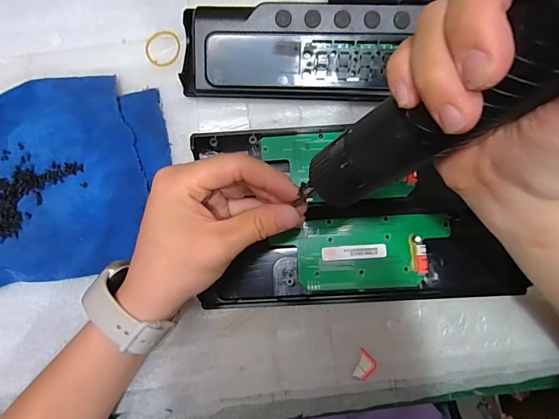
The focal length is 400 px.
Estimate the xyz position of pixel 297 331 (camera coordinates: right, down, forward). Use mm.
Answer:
(14, 95, 312)

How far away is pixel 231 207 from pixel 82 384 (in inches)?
5.71

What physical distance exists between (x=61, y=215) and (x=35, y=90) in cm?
10.6

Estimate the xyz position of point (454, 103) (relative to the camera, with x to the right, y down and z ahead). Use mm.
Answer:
(60, -36, 137)

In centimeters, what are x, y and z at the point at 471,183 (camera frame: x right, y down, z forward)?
(8.4, -1.2, 17.5)

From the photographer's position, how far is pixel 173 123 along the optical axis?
0.33 metres

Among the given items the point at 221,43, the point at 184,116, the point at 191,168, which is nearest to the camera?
the point at 191,168

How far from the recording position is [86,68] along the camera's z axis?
33.7 cm

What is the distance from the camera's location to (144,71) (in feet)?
1.10

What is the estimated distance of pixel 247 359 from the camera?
1.019 ft

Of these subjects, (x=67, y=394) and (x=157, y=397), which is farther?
(x=157, y=397)

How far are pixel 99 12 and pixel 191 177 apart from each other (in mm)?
211

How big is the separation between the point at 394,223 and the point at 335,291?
0.229 feet

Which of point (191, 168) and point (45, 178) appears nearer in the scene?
point (191, 168)

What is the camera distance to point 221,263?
238 millimetres

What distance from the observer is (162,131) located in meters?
0.33

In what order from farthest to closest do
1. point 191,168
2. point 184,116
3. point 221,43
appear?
point 184,116
point 221,43
point 191,168

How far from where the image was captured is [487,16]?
123mm

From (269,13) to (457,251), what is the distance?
0.755ft

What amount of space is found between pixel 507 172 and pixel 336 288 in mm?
174

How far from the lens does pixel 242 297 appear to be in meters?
0.31

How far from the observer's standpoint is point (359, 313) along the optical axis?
1.026ft

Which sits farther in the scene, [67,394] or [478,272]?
[478,272]
